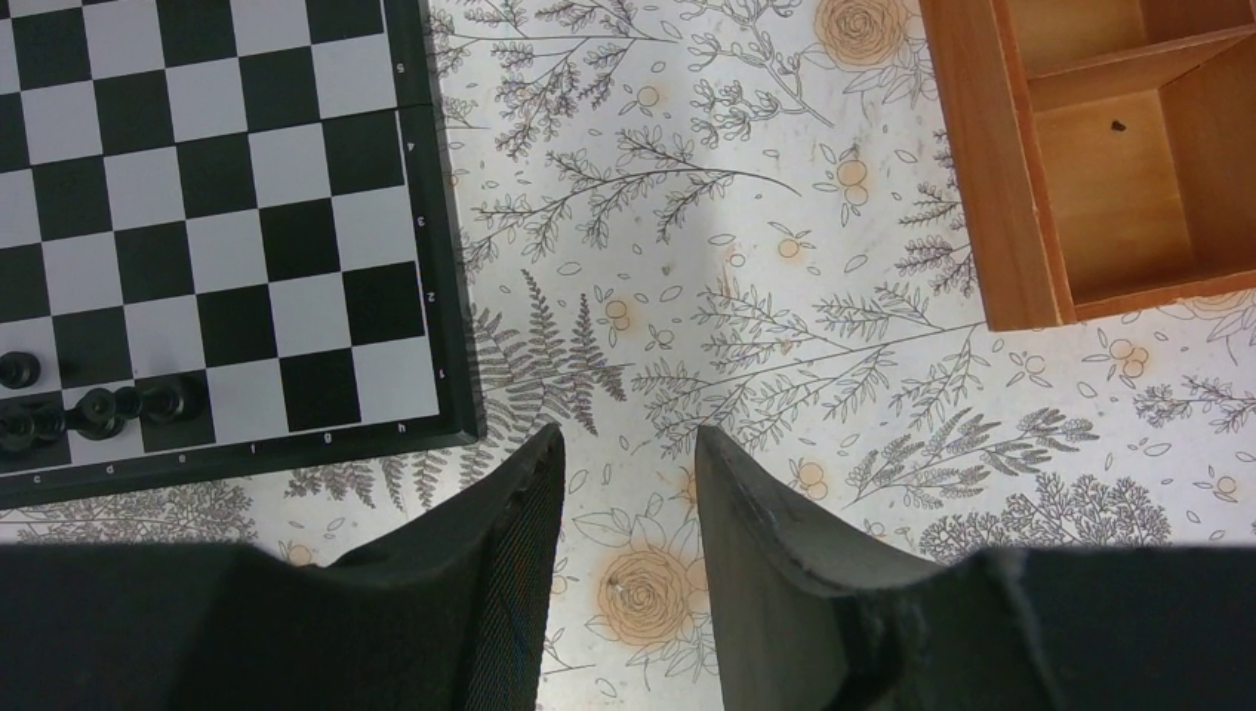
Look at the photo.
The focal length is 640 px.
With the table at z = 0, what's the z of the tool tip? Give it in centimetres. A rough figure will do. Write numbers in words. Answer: thirteen centimetres
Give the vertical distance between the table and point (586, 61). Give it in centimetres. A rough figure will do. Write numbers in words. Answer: zero centimetres
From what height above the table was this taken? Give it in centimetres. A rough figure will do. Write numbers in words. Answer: twenty-eight centimetres
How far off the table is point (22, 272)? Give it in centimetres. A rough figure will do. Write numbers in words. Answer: two centimetres
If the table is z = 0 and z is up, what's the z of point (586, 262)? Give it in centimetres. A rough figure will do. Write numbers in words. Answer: zero centimetres
